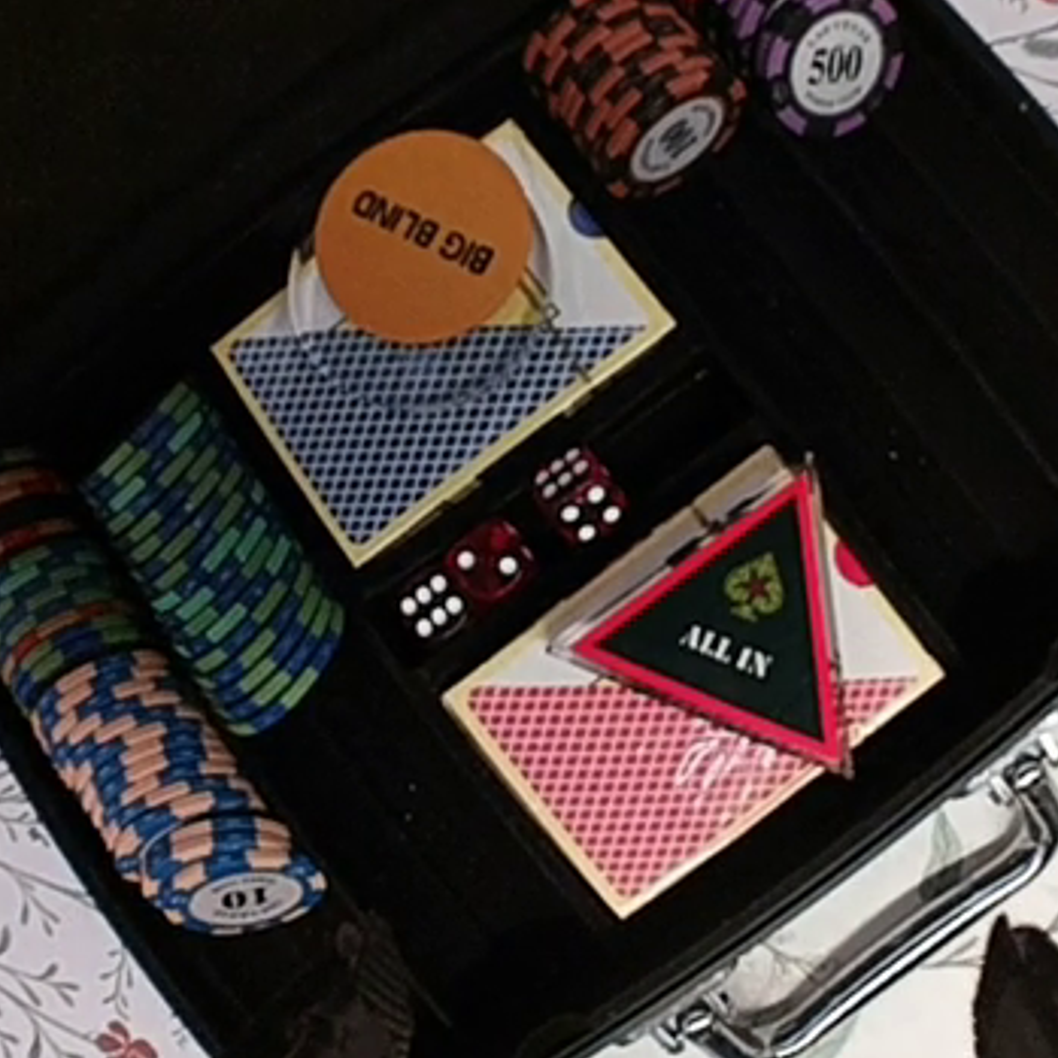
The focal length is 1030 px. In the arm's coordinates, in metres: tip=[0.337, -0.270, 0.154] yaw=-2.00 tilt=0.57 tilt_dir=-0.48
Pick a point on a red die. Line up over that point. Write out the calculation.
Red die: at (492, 562)
Spot straight below the gripper: (674, 769)
Offset right in the image ≈ -0.041 m
Offset up in the image ≈ 0.045 m
Image right, in the arm's axes = (cos(yaw), sin(yaw)) = (cos(-2.00), sin(-2.00)) = (-0.416, -0.909)
Image up, in the arm's axes = (-sin(yaw), cos(yaw)) = (0.909, -0.416)
Move = offset right × image right + offset up × image up = -0.041 × (-0.416, -0.909) + 0.045 × (0.909, -0.416) = (0.058, 0.019) m
New position = tip + move = (0.337, -0.270) + (0.058, 0.019) = (0.395, -0.251) m
Length of the move = √(0.058² + 0.019²) = 0.061 m
Lined up already (within 0.02 m)? 0.061 ≥ 0.02, so no
